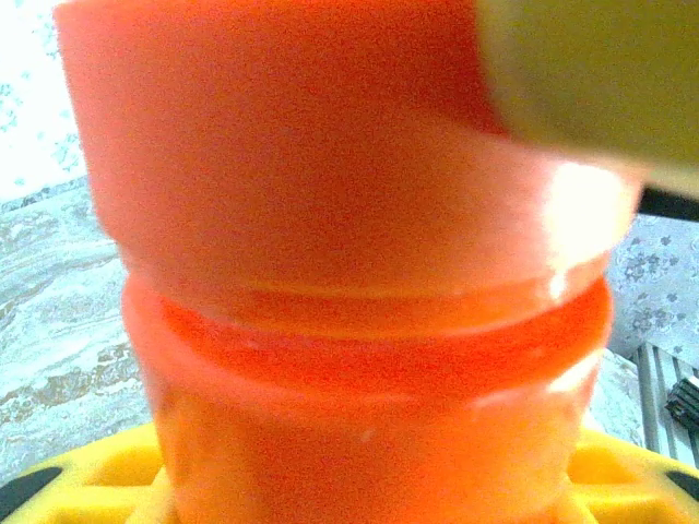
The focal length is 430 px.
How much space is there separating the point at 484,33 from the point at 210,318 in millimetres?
42

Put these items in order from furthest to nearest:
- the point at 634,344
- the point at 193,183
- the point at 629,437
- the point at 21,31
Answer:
the point at 634,344 → the point at 629,437 → the point at 21,31 → the point at 193,183

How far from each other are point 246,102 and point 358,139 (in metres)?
0.011

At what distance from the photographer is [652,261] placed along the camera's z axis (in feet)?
1.899

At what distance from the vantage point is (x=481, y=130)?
0.040 metres

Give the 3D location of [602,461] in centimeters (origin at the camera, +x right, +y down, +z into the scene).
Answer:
(4.0, 3.2, 6.8)

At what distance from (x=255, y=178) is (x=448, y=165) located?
19 mm

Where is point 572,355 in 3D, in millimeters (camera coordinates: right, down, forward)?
(27, 11, 52)

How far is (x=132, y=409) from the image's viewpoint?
332 mm

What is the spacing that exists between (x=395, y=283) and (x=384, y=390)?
0.47 inches

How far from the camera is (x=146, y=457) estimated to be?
6.9cm

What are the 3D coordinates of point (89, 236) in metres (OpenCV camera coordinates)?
(-0.281, -0.028, 0.450)

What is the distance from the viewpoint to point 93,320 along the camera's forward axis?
379mm

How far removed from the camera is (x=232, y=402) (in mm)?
47

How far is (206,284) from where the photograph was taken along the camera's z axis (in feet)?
0.160

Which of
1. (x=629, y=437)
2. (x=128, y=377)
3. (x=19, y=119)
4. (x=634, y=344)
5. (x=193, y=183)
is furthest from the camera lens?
(x=634, y=344)

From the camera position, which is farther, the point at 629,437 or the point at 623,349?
the point at 623,349

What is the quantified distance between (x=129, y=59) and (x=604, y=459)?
0.084 m

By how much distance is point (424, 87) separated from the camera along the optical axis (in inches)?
1.49

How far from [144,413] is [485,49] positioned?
0.371 meters

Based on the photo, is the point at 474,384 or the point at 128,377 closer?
the point at 474,384

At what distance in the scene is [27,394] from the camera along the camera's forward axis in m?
0.317

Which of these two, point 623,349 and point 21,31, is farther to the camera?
point 623,349
